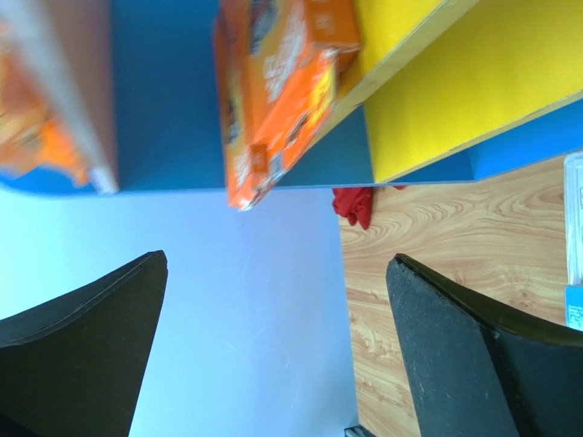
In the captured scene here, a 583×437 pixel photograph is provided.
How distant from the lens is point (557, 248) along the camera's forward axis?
38.2cm

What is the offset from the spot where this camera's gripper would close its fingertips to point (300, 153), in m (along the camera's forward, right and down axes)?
(0.059, 0.012, -0.051)

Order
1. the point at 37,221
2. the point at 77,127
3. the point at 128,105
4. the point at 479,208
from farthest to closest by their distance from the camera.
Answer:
the point at 37,221 > the point at 479,208 > the point at 128,105 > the point at 77,127

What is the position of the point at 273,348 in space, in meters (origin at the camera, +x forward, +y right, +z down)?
(0.798, -0.037, 0.264)

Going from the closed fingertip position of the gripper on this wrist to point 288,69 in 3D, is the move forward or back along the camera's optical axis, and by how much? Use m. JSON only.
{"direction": "forward", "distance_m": 0.044}

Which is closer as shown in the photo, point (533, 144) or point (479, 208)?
point (533, 144)

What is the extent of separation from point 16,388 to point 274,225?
756 mm

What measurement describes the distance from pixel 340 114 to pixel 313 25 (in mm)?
55

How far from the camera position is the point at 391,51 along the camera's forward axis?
153 mm

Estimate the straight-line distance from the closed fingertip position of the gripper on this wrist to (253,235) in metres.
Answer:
0.660

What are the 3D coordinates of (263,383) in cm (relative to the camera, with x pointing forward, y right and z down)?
(78.6, -5.8, 33.2)

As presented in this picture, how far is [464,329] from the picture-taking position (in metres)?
0.089

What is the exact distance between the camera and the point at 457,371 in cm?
9.2

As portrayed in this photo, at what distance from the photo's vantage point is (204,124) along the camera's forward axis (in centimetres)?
36.3

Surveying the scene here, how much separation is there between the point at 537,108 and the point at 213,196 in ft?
2.055

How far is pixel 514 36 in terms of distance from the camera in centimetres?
25.2

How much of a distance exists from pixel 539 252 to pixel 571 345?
394 mm

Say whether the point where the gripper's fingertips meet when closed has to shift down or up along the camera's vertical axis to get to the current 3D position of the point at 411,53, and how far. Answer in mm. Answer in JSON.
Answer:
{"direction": "up", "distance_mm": 83}

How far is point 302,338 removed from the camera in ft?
2.682

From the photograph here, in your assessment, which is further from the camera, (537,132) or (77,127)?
(537,132)

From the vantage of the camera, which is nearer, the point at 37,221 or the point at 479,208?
the point at 479,208

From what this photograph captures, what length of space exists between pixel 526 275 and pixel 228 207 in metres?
0.538

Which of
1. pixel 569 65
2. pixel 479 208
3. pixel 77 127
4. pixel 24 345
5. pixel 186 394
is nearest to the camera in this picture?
pixel 24 345

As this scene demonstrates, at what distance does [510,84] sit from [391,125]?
132 mm

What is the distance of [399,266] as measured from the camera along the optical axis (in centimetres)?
13.5

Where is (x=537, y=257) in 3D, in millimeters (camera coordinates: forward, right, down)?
(401, 247, 39)

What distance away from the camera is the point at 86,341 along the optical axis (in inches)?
3.44
